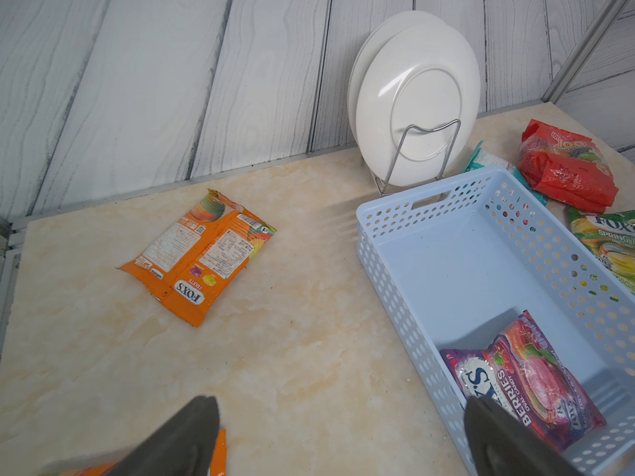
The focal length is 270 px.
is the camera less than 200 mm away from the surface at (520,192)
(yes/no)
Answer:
No
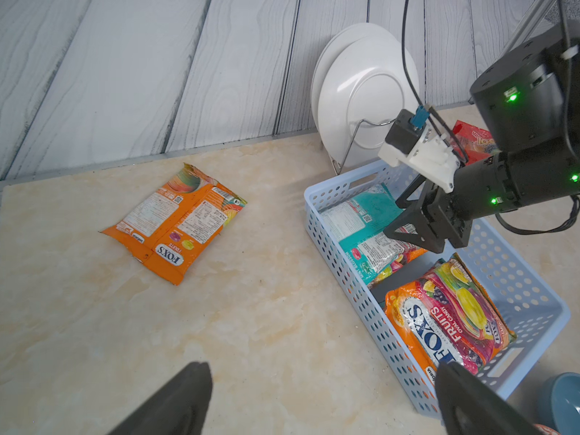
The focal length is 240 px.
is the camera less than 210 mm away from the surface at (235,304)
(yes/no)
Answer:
No
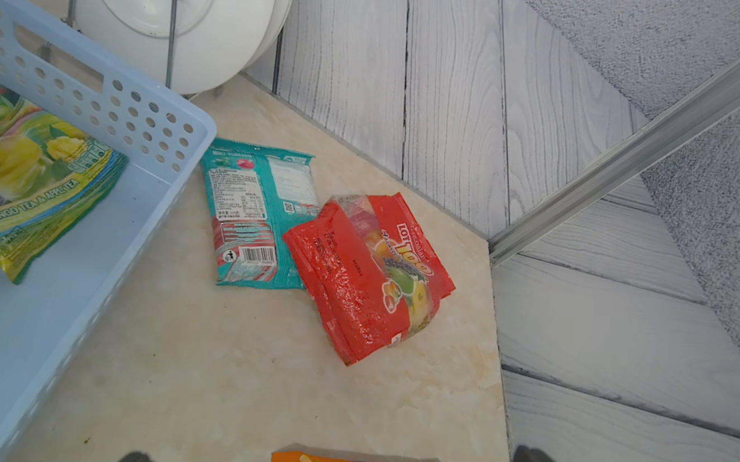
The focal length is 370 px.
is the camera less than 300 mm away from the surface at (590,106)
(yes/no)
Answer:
No
